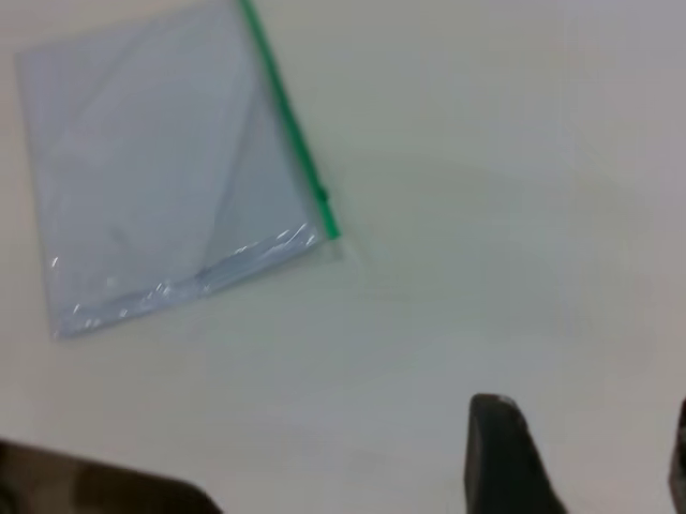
The estimated depth of the surface at x=36, y=33 from the camera is 653 millimetres.
The surface at x=69, y=170 appears at a camera distance of 583 millimetres.
The distance between the lens and the surface at x=423, y=110 is 583 millimetres.
In camera coordinates, the surface at x=661, y=93 has a depth of 574 millimetres.
The camera depth at the surface at x=74, y=224 is 559 millimetres.
